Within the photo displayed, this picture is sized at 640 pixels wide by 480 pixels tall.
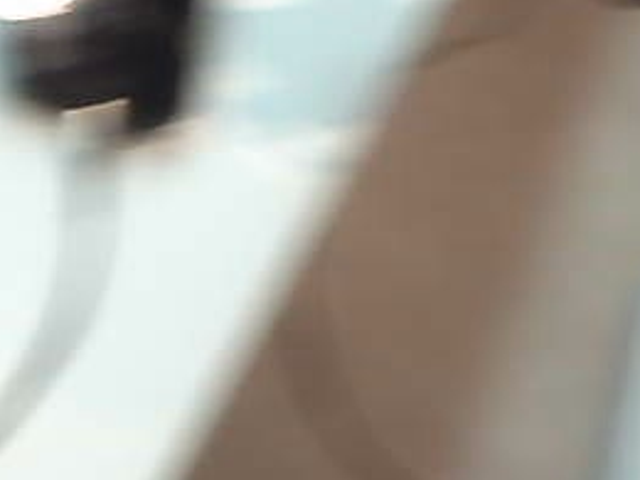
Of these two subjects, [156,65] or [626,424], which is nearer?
[156,65]

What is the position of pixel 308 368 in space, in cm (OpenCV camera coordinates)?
(-1.4, 15.3, 136.4)

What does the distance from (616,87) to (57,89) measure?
167.7 cm

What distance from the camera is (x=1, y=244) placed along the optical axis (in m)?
0.39

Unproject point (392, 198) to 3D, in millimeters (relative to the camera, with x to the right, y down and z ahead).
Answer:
(101, -59, 1568)

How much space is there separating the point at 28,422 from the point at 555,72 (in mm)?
1636

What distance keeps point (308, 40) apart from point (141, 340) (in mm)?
186

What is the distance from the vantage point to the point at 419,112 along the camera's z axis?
168.3cm

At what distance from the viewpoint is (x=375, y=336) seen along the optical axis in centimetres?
144.0

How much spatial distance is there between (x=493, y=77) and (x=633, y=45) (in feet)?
1.26

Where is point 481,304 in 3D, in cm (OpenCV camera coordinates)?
(21.8, 8.6, 156.0)

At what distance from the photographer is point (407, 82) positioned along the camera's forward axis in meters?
1.70

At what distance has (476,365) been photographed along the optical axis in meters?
1.50

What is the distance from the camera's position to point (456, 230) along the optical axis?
160.2 centimetres

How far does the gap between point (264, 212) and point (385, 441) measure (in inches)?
37.50

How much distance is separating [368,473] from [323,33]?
0.89 m

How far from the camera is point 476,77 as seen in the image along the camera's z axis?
5.864 ft

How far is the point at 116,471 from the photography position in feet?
1.23

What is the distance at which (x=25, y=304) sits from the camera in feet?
1.26
